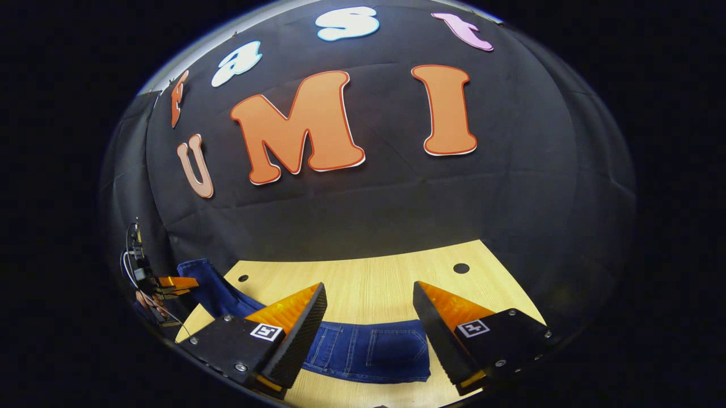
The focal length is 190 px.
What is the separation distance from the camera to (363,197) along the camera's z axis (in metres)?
0.496

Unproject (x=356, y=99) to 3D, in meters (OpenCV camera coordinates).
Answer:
(-0.018, -0.286, 0.351)

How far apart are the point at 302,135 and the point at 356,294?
51.7cm

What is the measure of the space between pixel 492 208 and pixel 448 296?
52.6 centimetres

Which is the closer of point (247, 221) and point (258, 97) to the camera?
point (258, 97)

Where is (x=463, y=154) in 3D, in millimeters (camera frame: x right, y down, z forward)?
(259, -159, 409)

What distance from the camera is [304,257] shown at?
655mm

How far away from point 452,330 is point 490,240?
65.2 centimetres

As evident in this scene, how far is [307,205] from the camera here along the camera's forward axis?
519 millimetres

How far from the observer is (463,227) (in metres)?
0.540

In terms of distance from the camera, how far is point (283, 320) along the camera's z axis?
8.3 centimetres

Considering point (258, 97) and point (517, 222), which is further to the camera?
point (517, 222)

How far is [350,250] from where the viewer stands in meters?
0.614

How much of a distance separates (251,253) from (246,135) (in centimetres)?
56.1

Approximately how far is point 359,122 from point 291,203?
32.8 centimetres

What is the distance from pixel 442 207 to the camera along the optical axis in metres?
0.501

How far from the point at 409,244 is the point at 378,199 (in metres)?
0.221

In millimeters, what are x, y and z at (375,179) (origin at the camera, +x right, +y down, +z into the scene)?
(30, -84, 465)

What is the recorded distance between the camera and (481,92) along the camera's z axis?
30.4cm

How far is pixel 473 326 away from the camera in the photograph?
0.062m

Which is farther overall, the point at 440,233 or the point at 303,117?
the point at 440,233
